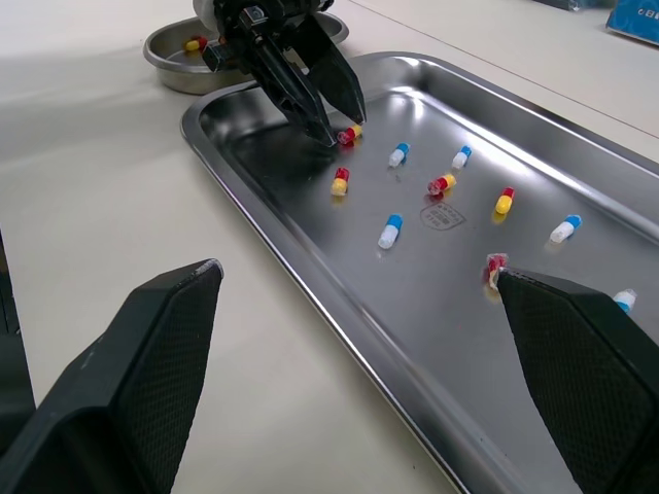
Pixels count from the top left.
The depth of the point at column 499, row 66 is 0.394 metres.
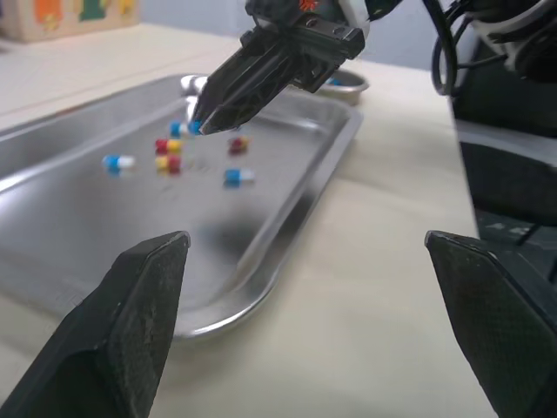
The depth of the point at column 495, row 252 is 0.074 metres.
